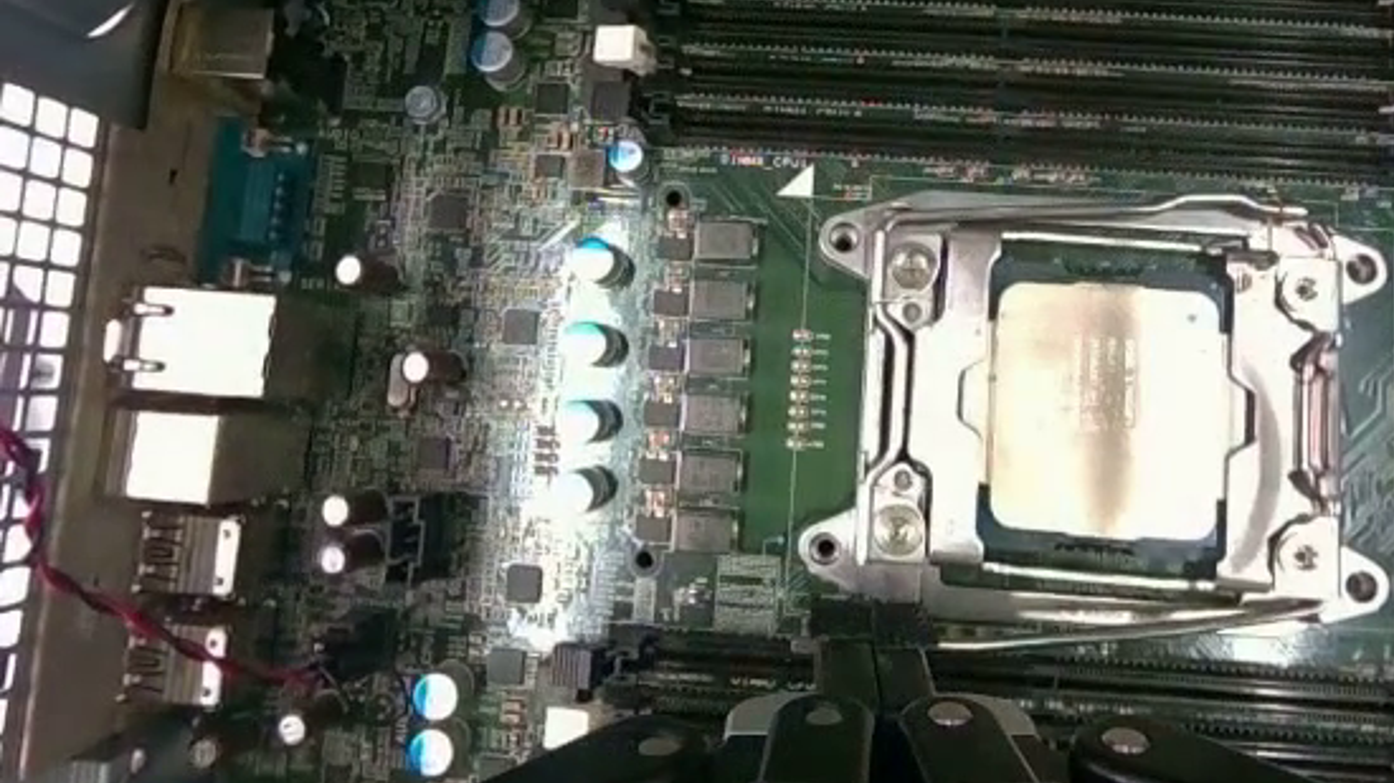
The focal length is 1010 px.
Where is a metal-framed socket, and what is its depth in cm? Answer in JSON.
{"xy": [893, 399], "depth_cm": 18.0}
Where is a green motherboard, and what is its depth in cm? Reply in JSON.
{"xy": [764, 300], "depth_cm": 18.8}
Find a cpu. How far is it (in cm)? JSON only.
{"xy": [1108, 411], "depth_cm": 17.5}
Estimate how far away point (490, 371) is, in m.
0.189
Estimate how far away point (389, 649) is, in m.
0.182
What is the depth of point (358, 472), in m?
0.187
